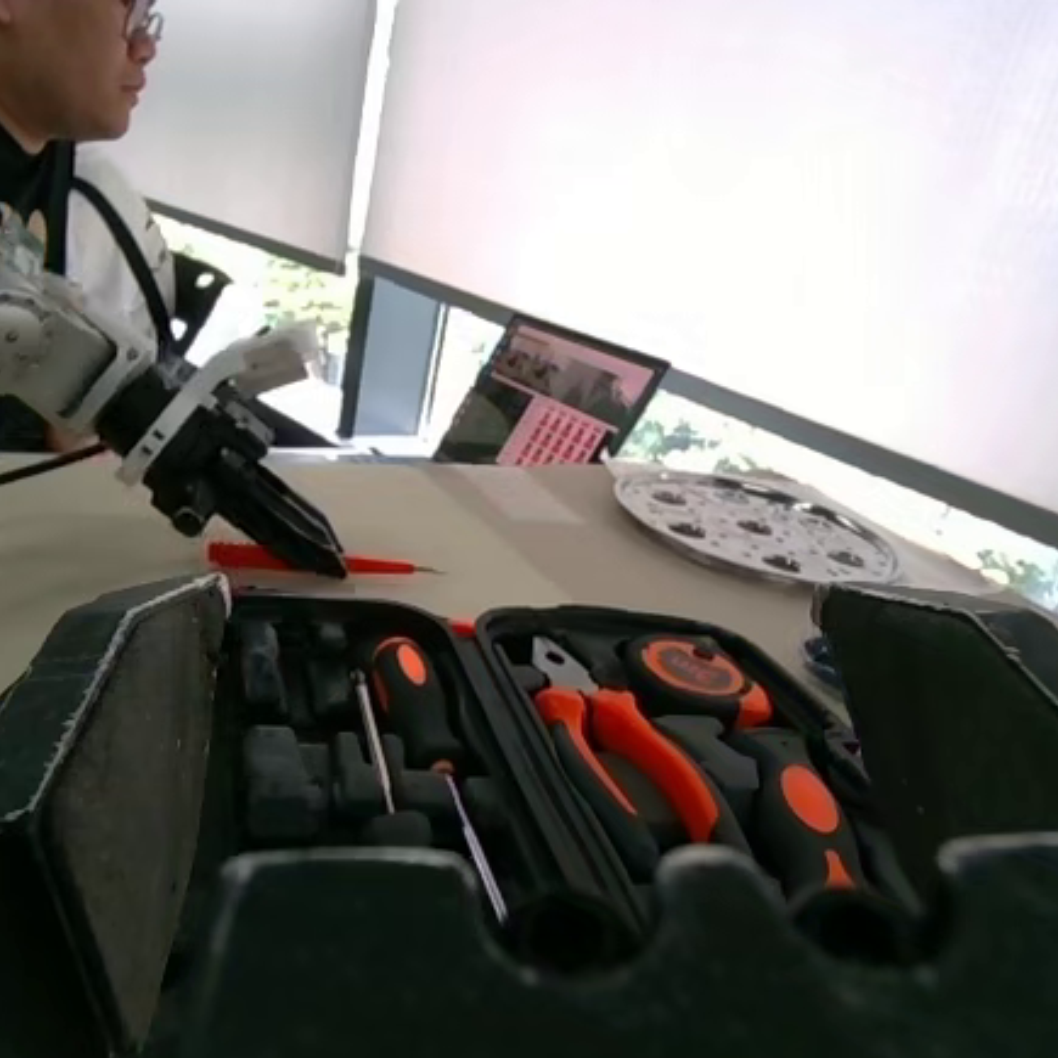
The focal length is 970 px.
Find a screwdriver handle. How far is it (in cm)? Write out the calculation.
Pixel: (409, 694)
Opposite edges: (389, 721), (443, 693)
Size in pixels = √((443 − 389)² + (721 − 693)²) = 61 px
Real size ≈ 2.4 cm
Distance = focal length × real size / size in pixels = 970 × 2.4 / 61 = 38.2 cm
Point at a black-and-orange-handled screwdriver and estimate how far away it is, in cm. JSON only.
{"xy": [808, 845], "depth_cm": 31.9}
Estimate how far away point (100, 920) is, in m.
0.065
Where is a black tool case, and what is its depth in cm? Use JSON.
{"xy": [134, 937], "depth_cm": 7.0}
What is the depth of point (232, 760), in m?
0.327
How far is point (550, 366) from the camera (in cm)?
115.4
